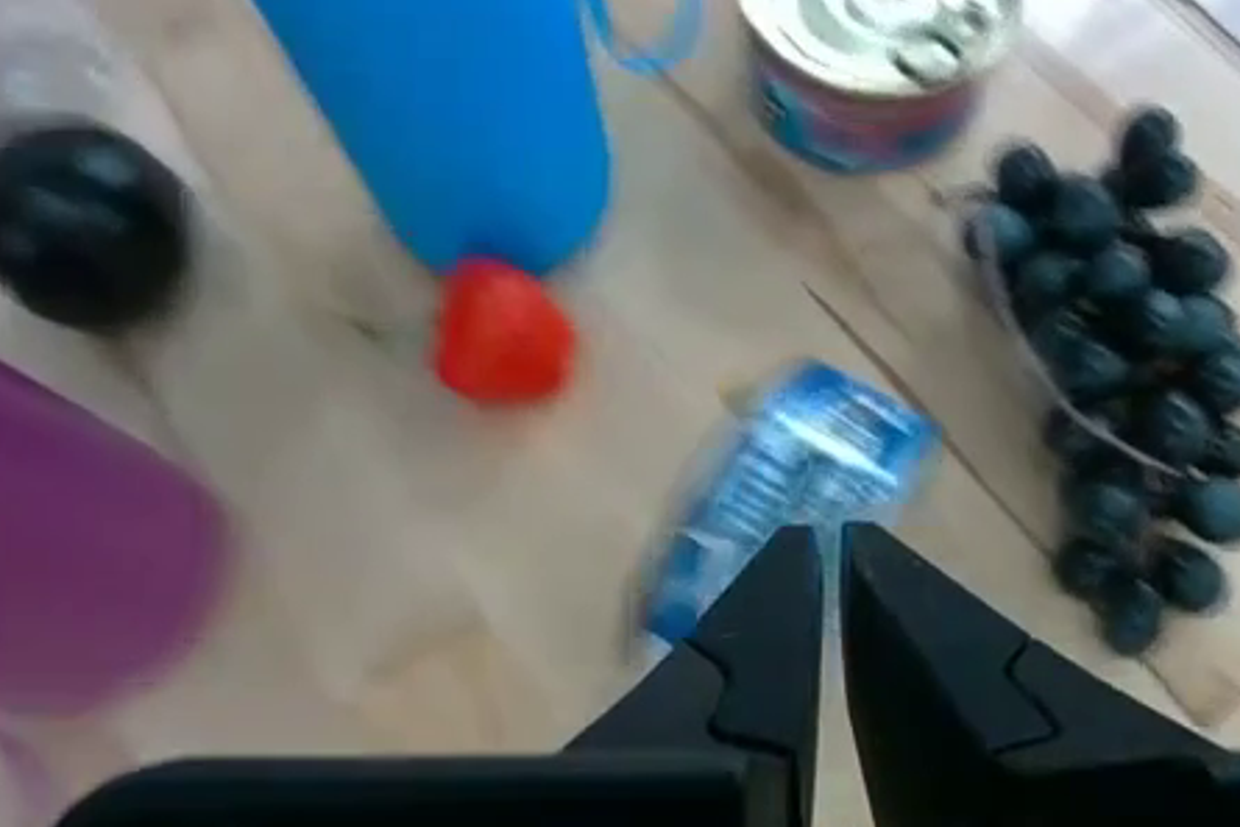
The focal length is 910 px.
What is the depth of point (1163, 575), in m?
0.233
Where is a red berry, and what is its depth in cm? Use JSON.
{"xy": [505, 335], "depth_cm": 24.4}
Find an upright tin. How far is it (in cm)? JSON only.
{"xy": [879, 37], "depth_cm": 27.2}
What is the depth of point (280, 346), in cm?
27.4
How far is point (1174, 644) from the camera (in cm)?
24.3
